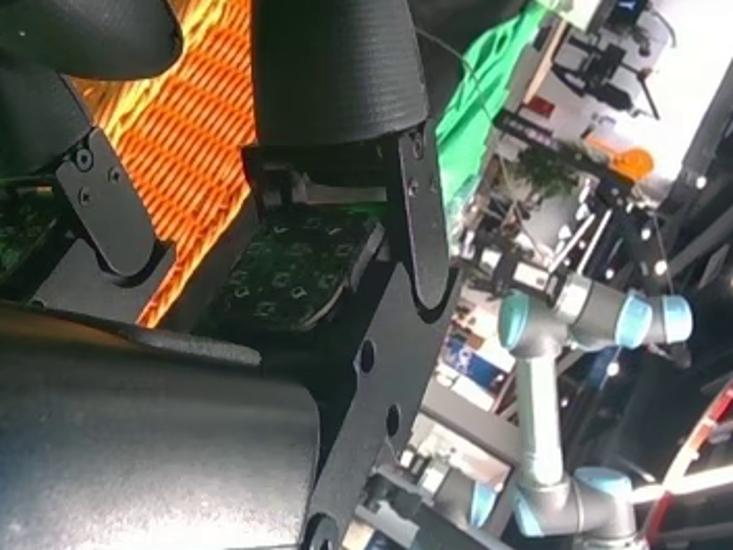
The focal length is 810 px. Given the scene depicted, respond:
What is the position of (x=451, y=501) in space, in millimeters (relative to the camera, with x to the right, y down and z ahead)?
(150, 404, 1498)

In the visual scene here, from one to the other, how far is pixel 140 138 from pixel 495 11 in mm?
755

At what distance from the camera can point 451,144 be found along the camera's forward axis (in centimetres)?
114.6

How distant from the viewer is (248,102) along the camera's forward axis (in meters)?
0.512

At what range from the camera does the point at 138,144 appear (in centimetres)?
47.9

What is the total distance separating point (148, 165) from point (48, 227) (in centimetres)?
37.5

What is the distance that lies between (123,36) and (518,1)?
1114 millimetres

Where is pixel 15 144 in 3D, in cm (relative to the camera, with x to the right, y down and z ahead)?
(-5.1, -1.9, 11.2)

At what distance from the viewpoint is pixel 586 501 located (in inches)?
67.73

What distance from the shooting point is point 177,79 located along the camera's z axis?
1.626 feet

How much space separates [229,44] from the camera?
51.4 centimetres

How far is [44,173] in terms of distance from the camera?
0.115 meters

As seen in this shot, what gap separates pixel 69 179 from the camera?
0.384ft

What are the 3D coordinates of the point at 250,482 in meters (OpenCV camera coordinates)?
(-0.011, 0.019, 0.074)

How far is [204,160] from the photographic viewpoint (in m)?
0.491
